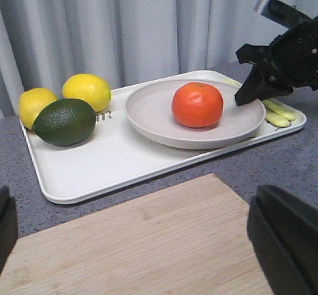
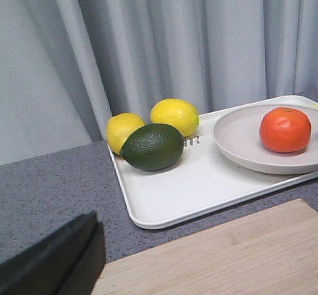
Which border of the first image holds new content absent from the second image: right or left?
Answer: right
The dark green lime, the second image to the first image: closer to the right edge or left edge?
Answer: left edge
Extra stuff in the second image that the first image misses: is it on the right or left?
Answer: left
